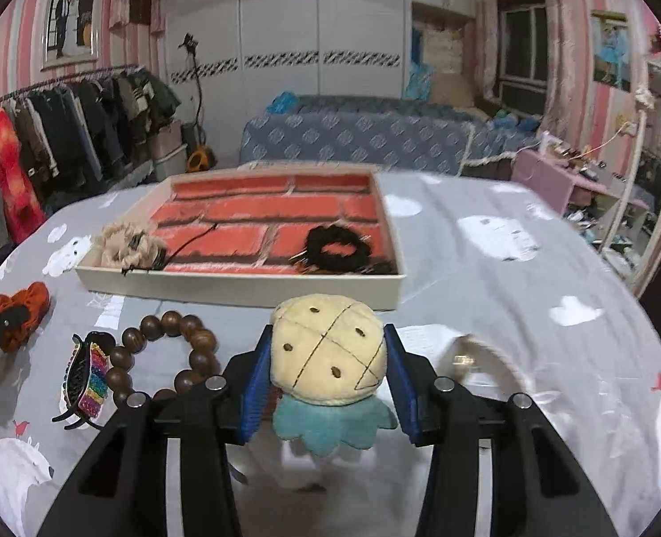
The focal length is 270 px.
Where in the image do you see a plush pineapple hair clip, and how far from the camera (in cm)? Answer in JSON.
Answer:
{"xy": [327, 359], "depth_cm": 10.5}

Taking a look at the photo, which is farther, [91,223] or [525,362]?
[91,223]

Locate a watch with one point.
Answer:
(474, 363)

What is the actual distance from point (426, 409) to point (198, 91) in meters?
3.767

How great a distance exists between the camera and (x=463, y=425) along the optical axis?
0.184ft

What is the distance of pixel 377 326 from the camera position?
0.392 feet

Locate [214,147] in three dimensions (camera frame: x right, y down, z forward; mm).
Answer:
(-1514, -1576, 3117)

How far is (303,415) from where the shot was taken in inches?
3.87

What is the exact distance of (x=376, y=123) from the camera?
1290 mm

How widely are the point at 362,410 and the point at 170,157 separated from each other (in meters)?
3.119

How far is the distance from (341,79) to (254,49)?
3.751 ft

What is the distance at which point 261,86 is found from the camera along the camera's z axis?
8.888 feet

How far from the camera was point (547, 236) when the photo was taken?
284 millimetres

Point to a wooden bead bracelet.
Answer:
[167,350]

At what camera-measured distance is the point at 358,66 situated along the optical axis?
2620mm

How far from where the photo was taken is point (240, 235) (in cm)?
29.6

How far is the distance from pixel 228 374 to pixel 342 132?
1.442m

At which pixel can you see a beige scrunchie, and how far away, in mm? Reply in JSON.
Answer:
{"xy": [127, 248], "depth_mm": 238}

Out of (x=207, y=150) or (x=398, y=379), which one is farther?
(x=207, y=150)

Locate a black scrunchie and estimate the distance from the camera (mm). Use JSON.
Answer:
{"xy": [338, 250], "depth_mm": 260}

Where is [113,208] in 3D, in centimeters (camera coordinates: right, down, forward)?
(-40.2, -10.9, 38.3)

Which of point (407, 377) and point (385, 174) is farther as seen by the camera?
point (385, 174)
